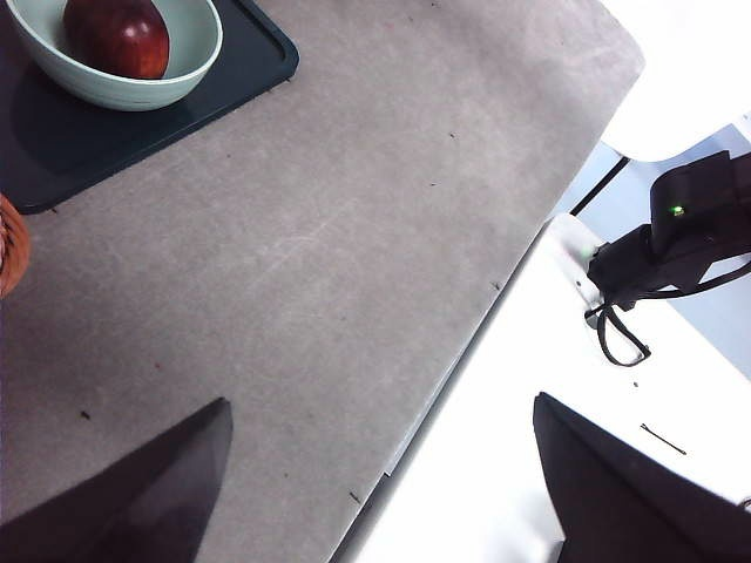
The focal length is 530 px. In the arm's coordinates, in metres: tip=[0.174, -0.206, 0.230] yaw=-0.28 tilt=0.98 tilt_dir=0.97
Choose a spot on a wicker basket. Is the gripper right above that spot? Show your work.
Wicker basket: pixel (14, 233)
Where the gripper would land: (223, 525)
Offset right in the image ≈ -0.122 m
Offset up in the image ≈ 0.105 m
Image right, in the arm's axes = (cos(yaw), sin(yaw)) = (cos(-0.28), sin(-0.28)) = (0.961, -0.276)
Image up, in the arm's axes = (-sin(yaw), cos(yaw)) = (0.276, 0.961)
Move = offset right · image right + offset up · image up = -0.122 · (0.961, -0.276) + 0.105 · (0.276, 0.961) = (-0.088, 0.135) m
Goal = tip + move = (0.174, -0.206) + (-0.088, 0.135) = (0.086, -0.071) m
Length of the move = √((-0.088)² + 0.135²) = 0.161 m
Lined up (within 0.02 m)? 0.161 ≥ 0.02, so no
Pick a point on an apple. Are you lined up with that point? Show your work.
Apple: pixel (119, 38)
Where the gripper would land: (223, 525)
Offset right in the image ≈ -0.113 m
Offset up in the image ≈ 0.253 m
Image right, in the arm's axes = (cos(yaw), sin(yaw)) = (cos(-0.28), sin(-0.28)) = (0.961, -0.276)
Image up, in the arm's axes = (-sin(yaw), cos(yaw)) = (0.276, 0.961)
Move = offset right · image right + offset up · image up = -0.113 · (0.961, -0.276) + 0.253 · (0.276, 0.961) = (-0.039, 0.274) m
Goal = tip + move = (0.174, -0.206) + (-0.039, 0.274) = (0.135, 0.068) m
Length of the move = √((-0.039)² + 0.274²) = 0.277 m
Lined up (within 0.02 m)? 0.277 ≥ 0.02, so no
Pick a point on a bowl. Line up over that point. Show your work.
Bowl: pixel (194, 24)
Where the gripper would land: (223, 525)
Offset right in the image ≈ -0.077 m
Offset up in the image ≈ 0.309 m
Image right, in the arm's axes = (cos(yaw), sin(yaw)) = (cos(-0.28), sin(-0.28)) = (0.961, -0.276)
Image up, in the arm's axes = (-sin(yaw), cos(yaw)) = (0.276, 0.961)
Move = offset right · image right + offset up · image up = -0.077 · (0.961, -0.276) + 0.309 · (0.276, 0.961) = (0.011, 0.318) m
Goal = tip + move = (0.174, -0.206) + (0.011, 0.318) = (0.185, 0.112) m
Length of the move = √(0.011² + 0.318²) = 0.318 m
Already lined up (within 0.02 m)? 0.318 ≥ 0.02, so no
